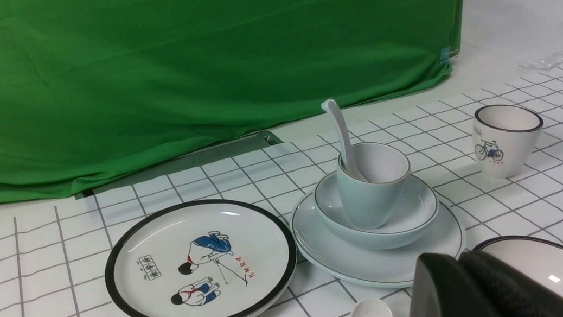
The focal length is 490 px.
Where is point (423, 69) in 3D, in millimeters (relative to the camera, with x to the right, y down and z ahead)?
(254, -159, 894)

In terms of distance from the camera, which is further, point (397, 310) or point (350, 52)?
point (350, 52)

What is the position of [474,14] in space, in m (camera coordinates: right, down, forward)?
(0.492, -0.366, 1.281)

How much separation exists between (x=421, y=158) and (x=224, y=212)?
29.2 centimetres

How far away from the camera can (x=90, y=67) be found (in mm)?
608

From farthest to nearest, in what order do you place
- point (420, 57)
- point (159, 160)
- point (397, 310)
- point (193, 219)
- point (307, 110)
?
point (420, 57), point (307, 110), point (159, 160), point (193, 219), point (397, 310)

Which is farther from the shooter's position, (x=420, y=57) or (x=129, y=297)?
(x=420, y=57)

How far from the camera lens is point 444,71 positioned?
0.920m

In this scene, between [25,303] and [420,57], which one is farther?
[420,57]

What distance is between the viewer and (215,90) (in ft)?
2.329

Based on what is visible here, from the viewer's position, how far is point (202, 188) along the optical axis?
0.631 metres

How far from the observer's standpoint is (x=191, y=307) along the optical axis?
0.453m

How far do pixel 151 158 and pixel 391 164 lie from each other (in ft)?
1.085

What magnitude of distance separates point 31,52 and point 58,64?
0.106 ft

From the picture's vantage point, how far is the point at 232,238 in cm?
53.5

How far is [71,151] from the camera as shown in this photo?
2.090 ft

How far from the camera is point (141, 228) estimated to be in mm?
530

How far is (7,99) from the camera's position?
0.576 m

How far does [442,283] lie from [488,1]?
4.835ft

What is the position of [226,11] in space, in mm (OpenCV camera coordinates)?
(-75, -200, 669)

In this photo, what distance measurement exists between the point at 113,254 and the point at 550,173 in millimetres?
544

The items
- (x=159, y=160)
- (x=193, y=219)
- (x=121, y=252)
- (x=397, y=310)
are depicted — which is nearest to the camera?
(x=397, y=310)

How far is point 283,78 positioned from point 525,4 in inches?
36.51
